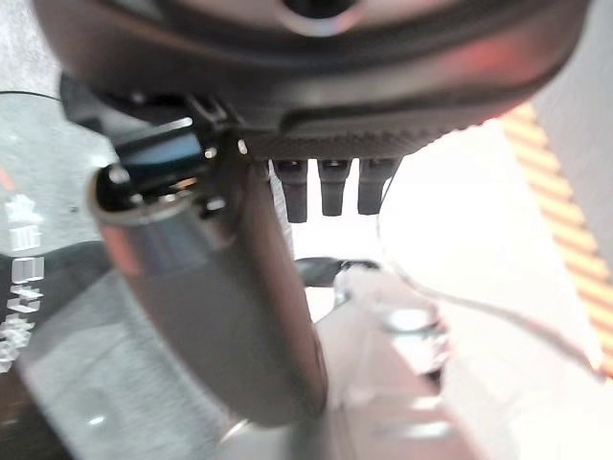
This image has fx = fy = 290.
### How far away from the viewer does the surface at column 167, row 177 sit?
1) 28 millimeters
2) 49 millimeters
2)

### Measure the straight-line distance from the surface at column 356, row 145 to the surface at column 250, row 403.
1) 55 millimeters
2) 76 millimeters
2)

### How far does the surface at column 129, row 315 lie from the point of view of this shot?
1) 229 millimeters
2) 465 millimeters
1)

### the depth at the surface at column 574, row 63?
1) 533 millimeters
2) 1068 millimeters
1)

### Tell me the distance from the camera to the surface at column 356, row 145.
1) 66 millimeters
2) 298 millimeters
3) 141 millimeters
1)

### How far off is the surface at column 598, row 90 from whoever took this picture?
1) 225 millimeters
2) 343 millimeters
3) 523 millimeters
3)

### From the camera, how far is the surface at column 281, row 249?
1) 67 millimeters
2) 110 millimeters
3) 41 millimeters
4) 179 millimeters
1)

